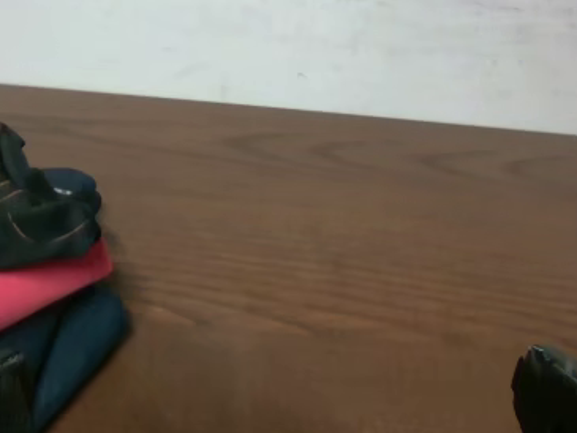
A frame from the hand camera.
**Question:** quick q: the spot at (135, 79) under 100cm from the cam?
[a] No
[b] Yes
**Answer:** [b]

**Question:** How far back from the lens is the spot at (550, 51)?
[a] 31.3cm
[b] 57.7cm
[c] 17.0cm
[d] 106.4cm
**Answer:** [b]

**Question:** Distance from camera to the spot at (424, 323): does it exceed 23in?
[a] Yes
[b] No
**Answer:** [b]

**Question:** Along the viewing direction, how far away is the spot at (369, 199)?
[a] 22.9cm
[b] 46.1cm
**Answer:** [b]

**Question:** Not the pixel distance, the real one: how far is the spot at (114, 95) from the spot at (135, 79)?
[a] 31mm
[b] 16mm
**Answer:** [a]

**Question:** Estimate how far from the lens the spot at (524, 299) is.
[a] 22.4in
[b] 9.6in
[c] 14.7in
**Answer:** [c]

